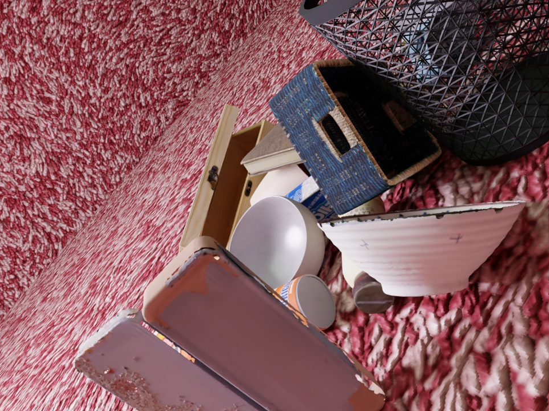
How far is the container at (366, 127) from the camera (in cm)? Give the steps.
Opposite edges: (314, 62), (393, 186)
Real size ~ 16.4 cm
Size in pixels = sqrt((393 - 314)**2 + (186 - 62)**2) = 147 px
Focal length ~ 520 px
Distance = focal length * real size / size in pixels = 520 * 16.4 / 147 = 58.0 cm
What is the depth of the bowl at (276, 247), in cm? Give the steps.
Opposite edges: (245, 211), (317, 273)
Real size ~ 12.2 cm
Size in pixels = sqrt((317 - 245)**2 + (273 - 211)**2) = 95 px
Distance = focal length * real size / size in pixels = 520 * 12.2 / 95 = 66.8 cm
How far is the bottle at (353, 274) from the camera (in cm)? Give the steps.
Opposite edges: (360, 205), (370, 313)
Real size ~ 11.8 cm
Size in pixels = sqrt((370 - 360)**2 + (313 - 205)**2) = 108 px
Distance = focal length * real size / size in pixels = 520 * 11.8 / 108 = 56.8 cm
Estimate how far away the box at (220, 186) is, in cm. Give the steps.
Opposite edges: (227, 105), (180, 250)
Real size ~ 25.7 cm
Size in pixels = sqrt((227 - 180)**2 + (250 - 105)**2) = 152 px
Distance = focal length * real size / size in pixels = 520 * 25.7 / 152 = 87.9 cm
